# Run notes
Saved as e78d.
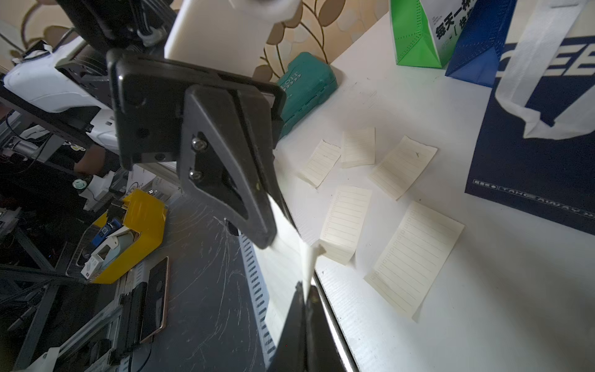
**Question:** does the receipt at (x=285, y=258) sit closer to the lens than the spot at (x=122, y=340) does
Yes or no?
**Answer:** yes

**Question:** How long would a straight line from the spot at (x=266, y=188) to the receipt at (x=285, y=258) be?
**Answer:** 0.039 meters

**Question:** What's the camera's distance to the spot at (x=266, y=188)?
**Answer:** 0.124 meters

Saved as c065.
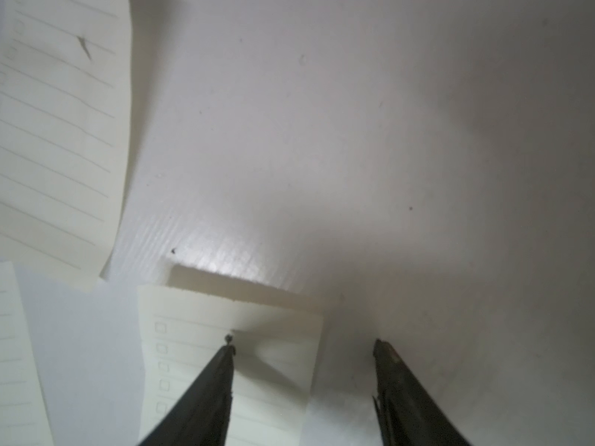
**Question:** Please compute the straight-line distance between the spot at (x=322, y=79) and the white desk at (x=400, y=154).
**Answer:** 0.037 meters

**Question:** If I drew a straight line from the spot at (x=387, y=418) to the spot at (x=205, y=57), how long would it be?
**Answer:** 0.131 meters

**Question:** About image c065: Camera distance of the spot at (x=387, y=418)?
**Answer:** 0.082 meters

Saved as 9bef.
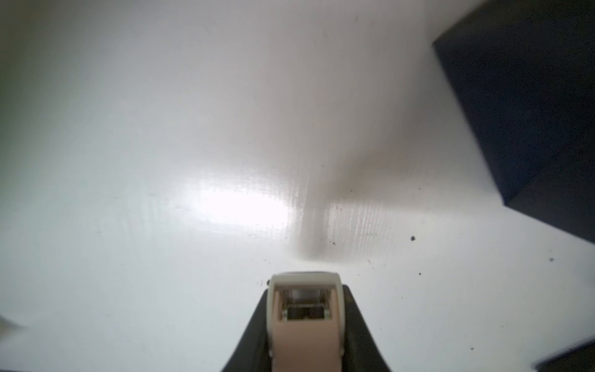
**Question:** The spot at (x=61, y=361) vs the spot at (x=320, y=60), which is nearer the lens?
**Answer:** the spot at (x=320, y=60)

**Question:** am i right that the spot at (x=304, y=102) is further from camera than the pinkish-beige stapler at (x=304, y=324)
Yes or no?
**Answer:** yes

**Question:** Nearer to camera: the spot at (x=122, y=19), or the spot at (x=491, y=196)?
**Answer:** the spot at (x=122, y=19)

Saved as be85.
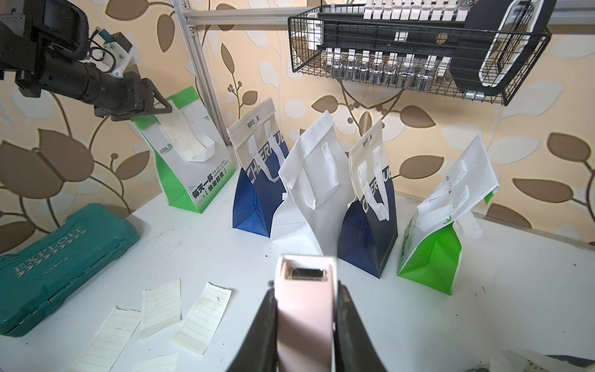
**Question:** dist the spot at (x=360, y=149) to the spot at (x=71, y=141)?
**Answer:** 0.692 meters

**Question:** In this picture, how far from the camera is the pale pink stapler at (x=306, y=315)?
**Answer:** 0.073 meters

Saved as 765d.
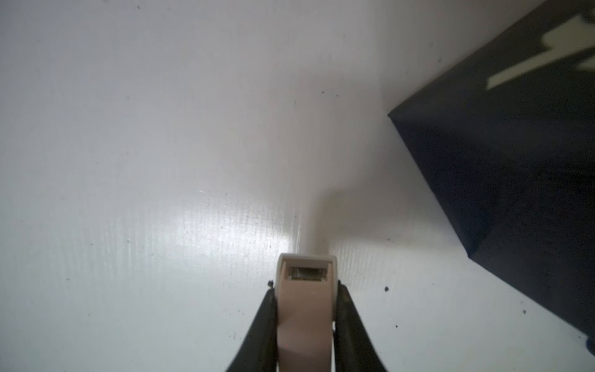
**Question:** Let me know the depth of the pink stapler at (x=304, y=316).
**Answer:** 0.072 meters

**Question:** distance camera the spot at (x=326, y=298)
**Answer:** 0.074 meters

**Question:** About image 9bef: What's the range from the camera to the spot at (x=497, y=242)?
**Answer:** 0.146 meters

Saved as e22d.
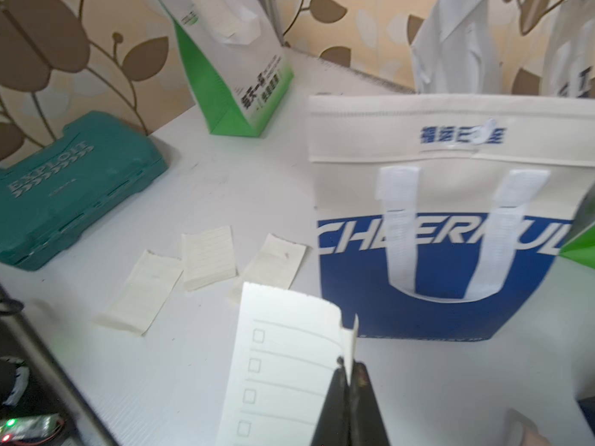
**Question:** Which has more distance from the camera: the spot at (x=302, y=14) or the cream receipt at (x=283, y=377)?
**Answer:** the spot at (x=302, y=14)

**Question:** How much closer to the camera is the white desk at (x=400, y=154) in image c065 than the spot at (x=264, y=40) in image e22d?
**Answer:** 0.486 meters

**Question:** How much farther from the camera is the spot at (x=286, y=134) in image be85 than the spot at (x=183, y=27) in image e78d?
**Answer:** 0.613 meters

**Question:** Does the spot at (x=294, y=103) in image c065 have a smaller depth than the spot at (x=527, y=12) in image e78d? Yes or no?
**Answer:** yes

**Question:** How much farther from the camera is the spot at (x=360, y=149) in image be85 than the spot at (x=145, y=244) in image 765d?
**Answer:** 0.192 meters

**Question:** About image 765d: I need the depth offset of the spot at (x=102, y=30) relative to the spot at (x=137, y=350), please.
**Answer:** -0.040 meters

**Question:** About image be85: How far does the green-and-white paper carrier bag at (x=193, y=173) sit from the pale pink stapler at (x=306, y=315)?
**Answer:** 0.595 meters

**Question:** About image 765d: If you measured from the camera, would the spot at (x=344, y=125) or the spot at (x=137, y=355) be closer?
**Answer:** the spot at (x=344, y=125)

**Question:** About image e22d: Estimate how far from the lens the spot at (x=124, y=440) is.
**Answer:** 0.341 meters

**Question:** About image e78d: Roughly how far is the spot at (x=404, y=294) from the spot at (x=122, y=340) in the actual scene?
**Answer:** 0.651 meters

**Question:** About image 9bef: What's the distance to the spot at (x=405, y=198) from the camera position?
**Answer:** 0.138 meters

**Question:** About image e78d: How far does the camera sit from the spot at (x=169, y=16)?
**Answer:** 0.164 meters

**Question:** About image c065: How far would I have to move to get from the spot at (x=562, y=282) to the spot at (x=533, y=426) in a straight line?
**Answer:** 0.055 meters

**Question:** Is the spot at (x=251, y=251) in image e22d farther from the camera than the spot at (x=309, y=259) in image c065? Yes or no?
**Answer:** yes

